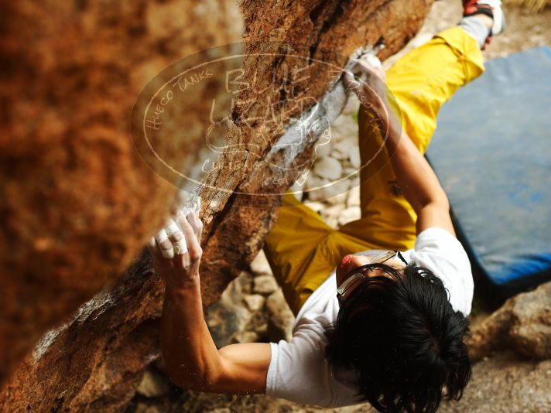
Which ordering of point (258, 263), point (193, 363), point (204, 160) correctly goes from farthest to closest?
point (258, 263) → point (193, 363) → point (204, 160)

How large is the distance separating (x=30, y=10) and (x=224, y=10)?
26 cm

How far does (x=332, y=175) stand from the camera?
1561mm

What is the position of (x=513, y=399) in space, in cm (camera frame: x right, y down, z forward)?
(89, 72, 193)

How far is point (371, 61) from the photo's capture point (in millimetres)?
1886

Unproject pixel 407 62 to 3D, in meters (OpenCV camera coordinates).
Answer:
(0.55, -0.61, 2.17)

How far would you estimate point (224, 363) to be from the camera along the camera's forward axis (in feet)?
4.74

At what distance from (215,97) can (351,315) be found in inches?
32.9

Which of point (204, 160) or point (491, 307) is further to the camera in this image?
point (491, 307)

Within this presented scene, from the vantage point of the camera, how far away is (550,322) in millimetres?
2107

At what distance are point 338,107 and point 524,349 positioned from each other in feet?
4.19

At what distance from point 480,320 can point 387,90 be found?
1576 mm

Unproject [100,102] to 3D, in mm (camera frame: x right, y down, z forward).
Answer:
(-189, -112, 552)

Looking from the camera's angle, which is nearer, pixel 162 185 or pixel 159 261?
pixel 162 185

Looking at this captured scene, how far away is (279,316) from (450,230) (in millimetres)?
1095

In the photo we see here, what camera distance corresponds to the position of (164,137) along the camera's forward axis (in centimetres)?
68

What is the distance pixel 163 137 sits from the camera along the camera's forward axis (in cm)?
68

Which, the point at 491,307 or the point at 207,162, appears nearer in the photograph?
the point at 207,162

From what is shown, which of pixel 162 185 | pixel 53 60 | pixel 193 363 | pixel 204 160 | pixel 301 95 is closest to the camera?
pixel 53 60

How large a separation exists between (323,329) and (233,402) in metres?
0.93

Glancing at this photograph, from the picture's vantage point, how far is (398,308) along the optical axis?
52.8 inches

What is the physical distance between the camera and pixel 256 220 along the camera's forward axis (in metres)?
1.85

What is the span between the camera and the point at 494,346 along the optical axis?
2.36 m
